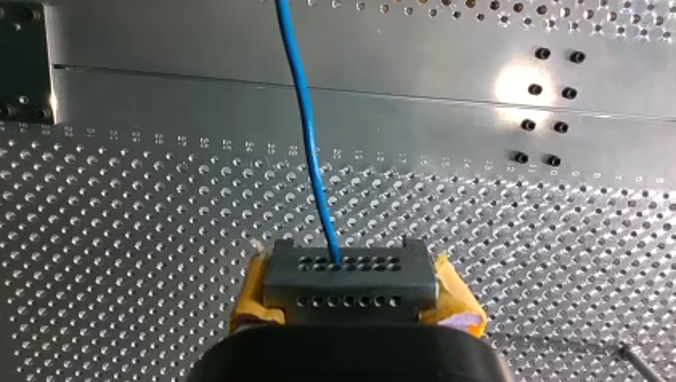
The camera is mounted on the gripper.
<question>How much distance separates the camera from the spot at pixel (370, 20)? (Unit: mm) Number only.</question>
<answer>408</answer>
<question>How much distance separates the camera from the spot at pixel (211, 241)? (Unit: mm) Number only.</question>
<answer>466</answer>
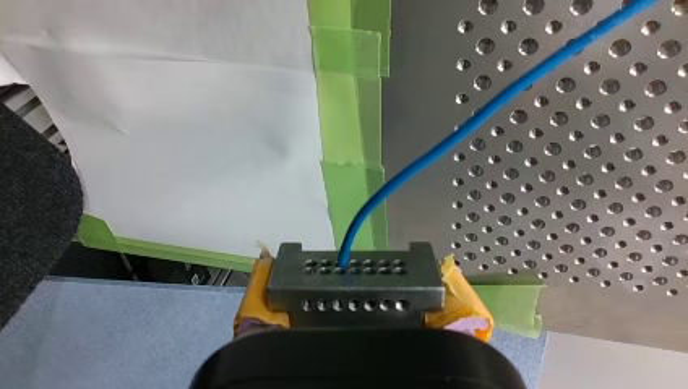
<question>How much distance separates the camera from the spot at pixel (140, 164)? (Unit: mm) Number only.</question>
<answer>404</answer>
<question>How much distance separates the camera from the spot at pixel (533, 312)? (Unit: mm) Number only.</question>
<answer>371</answer>
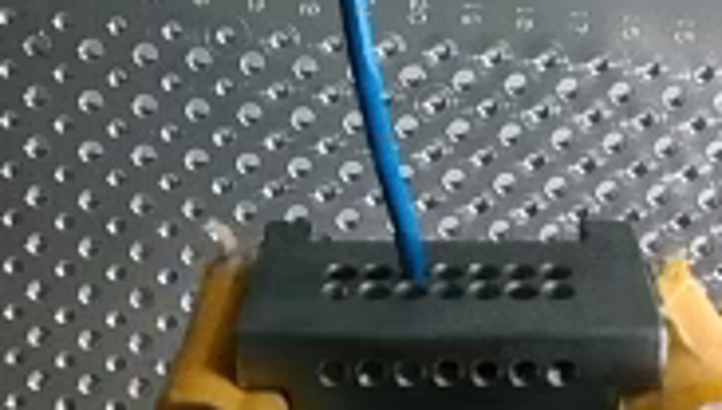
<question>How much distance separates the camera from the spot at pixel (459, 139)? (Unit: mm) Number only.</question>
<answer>453</answer>
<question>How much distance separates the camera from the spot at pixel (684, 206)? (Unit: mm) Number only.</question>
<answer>458</answer>
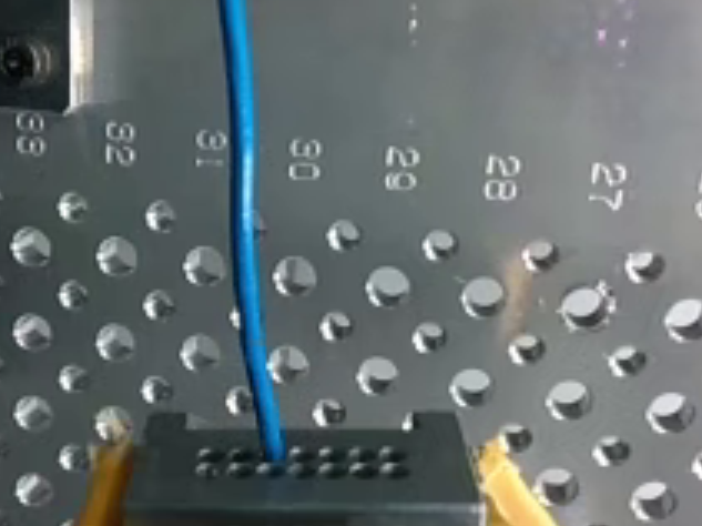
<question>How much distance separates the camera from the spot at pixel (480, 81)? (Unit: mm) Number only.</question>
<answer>200</answer>
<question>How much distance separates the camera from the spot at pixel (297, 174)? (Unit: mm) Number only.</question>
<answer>209</answer>
